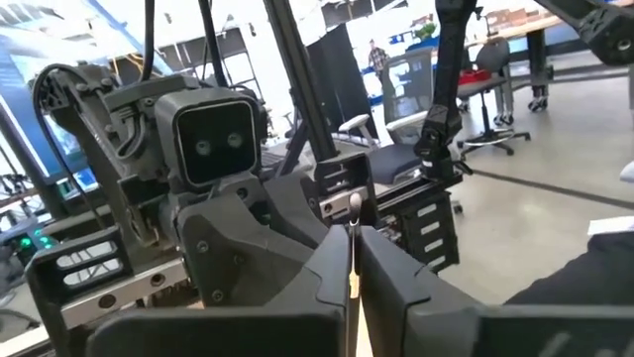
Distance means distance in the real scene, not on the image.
The segment joining pixel (296,189) and pixel (591,185) has a length of 255.4 centimeters.
The estimated depth of pixel (591,185) from the camera is 202.6 centimeters.
The range from the camera to pixel (41,136) is 85.0 centimeters.
From where the picture was taken, pixel (223,223) is about 14.1 centimeters away.
In camera coordinates, pixel (378,40) has a depth of 449.8 centimeters.
